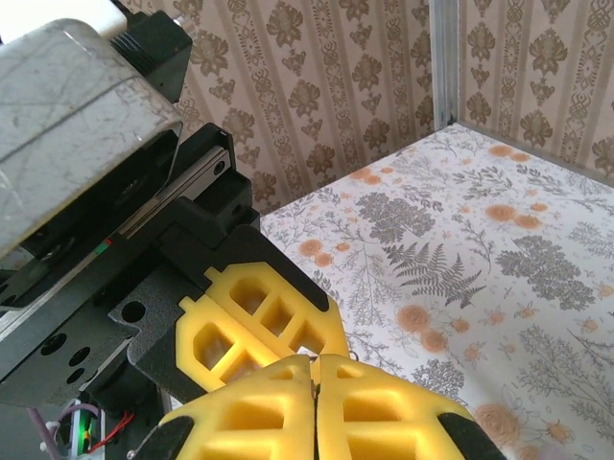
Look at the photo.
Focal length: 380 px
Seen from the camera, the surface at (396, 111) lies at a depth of 32.8 in.
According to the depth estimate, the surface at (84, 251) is 4.4 in from the camera.
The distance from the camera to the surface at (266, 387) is 2.9 in.
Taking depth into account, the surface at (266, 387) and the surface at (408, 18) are 32.3 in apart.
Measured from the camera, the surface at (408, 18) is 28.8 in away.
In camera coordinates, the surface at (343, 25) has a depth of 27.0 in.
